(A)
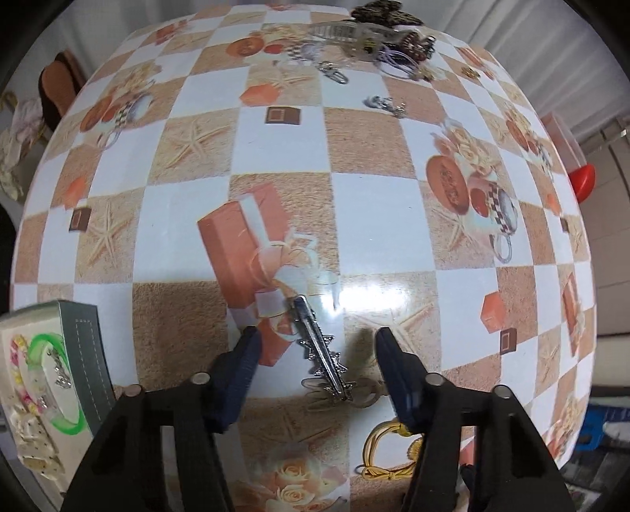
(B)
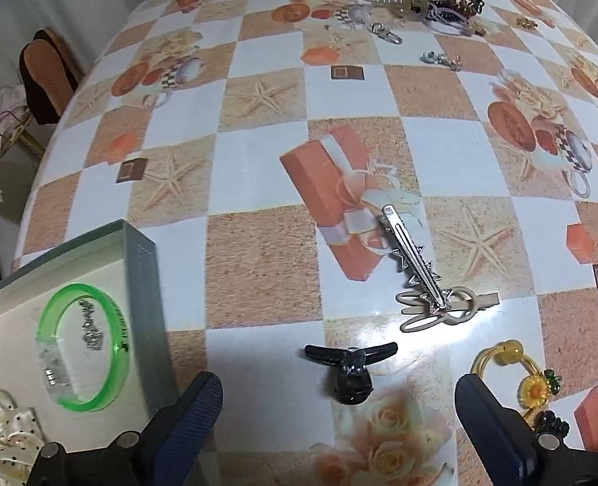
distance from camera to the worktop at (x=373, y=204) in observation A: 14.8 cm
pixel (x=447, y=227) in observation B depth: 16.7 cm
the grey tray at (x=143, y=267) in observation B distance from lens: 15.7 cm
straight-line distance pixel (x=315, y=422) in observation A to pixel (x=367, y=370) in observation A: 4.3 cm
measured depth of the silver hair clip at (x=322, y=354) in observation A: 12.5 cm
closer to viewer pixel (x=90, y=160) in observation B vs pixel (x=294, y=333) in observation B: pixel (x=294, y=333) in observation B
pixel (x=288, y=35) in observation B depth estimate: 25.4 cm
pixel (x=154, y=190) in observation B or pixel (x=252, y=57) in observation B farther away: pixel (x=252, y=57) in observation B
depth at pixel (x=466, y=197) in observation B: 17.2 cm
